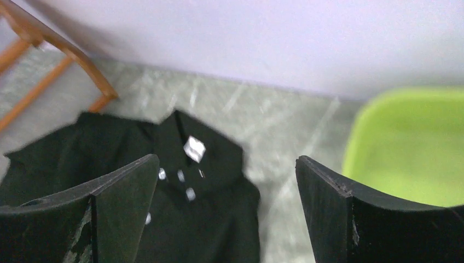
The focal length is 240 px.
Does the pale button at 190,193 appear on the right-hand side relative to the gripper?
no
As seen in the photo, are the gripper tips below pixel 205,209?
no
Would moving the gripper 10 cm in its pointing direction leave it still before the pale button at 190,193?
no
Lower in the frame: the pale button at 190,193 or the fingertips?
the pale button at 190,193
